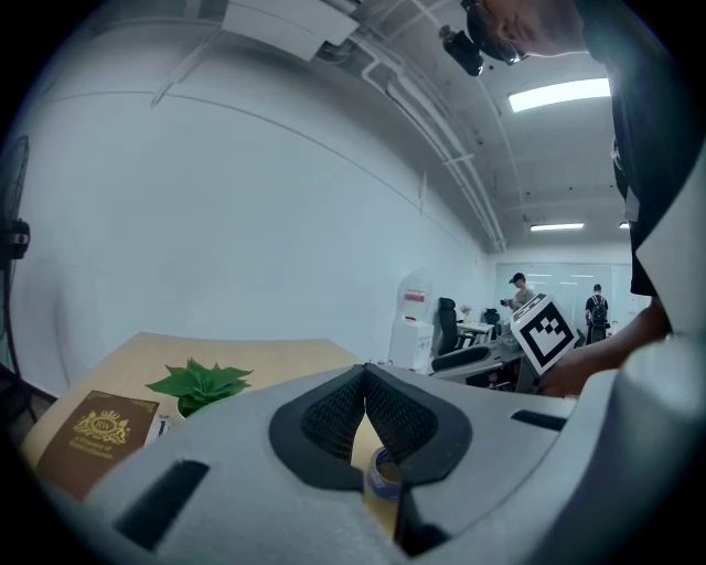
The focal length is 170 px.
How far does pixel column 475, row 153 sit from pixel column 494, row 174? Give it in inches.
It comes to 28.9 inches.
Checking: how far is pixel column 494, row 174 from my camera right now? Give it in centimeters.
The depth is 240.5 centimeters.
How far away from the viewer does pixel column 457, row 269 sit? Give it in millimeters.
It's roughly 2491 millimeters from the lens.
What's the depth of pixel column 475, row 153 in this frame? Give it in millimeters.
About 2108 millimeters from the camera.
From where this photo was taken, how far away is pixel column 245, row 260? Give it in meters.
Approximately 0.808 meters.
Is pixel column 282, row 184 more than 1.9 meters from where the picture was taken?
No
